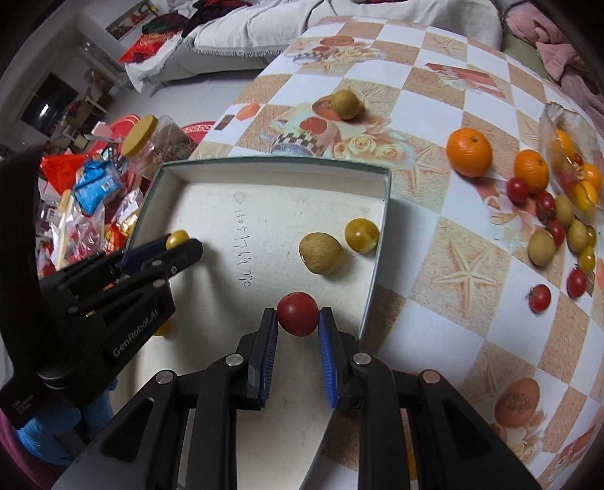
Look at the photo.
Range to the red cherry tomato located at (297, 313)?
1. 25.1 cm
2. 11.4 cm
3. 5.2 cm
2
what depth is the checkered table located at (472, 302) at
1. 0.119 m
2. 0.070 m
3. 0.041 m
1
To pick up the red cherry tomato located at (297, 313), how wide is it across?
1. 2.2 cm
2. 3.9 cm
1
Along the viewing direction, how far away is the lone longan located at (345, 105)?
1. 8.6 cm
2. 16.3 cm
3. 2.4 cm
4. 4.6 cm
2
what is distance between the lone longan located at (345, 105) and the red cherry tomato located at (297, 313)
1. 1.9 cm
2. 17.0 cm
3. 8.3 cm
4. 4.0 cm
2
